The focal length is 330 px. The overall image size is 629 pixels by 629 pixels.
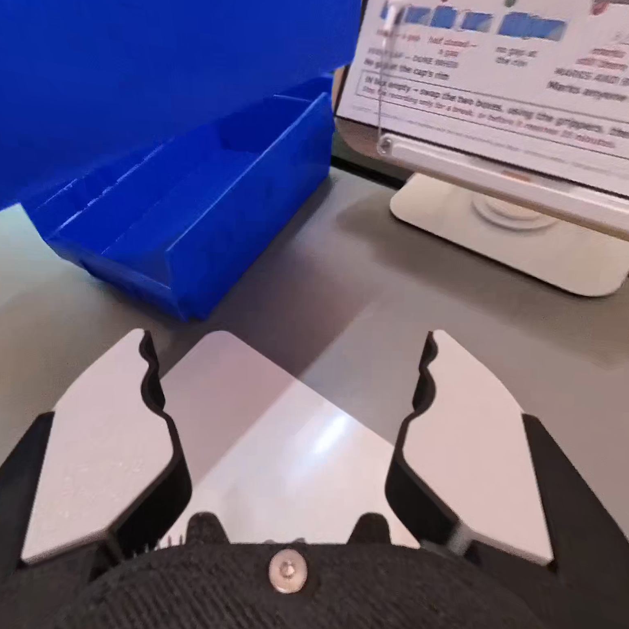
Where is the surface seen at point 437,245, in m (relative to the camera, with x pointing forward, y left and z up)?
(0.363, -0.125, 0.069)

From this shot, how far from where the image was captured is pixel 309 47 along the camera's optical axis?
0.602ft

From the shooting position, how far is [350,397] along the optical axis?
270mm

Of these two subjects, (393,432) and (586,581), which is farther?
(393,432)

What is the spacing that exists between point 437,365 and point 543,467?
1.45 inches

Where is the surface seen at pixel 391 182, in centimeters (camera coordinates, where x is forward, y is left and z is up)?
(43.7, -9.4, 16.2)

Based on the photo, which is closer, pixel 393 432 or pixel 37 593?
pixel 37 593

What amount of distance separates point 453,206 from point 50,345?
45.8cm

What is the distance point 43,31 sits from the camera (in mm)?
103

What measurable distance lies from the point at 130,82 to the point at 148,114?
1.2 cm

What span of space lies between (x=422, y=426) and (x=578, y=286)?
1.034ft

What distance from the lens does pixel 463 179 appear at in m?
0.258

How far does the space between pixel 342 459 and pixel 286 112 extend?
15.42 inches

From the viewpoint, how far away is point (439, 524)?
6.2 centimetres

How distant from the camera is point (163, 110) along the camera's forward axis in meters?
0.141

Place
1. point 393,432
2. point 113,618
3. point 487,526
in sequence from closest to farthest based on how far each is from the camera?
point 113,618 → point 487,526 → point 393,432

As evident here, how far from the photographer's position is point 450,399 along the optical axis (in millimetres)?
89

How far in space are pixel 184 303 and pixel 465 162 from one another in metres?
0.244

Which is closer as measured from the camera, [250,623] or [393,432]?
[250,623]

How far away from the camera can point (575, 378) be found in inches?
10.61

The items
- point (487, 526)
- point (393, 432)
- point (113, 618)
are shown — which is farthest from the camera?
point (393, 432)

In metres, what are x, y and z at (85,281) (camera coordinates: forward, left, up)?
(0.370, 0.271, 0.038)

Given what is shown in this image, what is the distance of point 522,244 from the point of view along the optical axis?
349 millimetres
